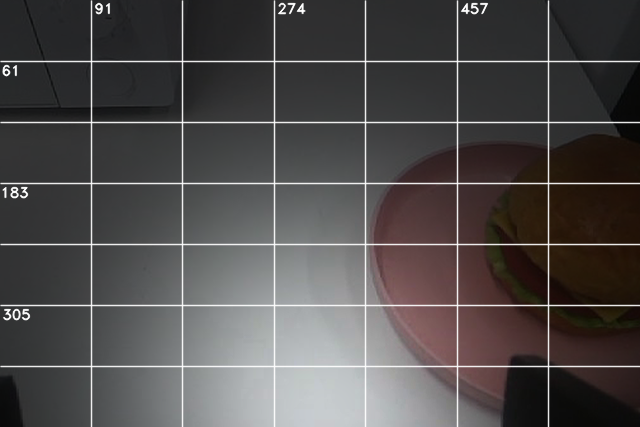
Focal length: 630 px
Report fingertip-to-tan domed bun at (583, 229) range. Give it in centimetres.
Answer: Approximately 27.7 cm
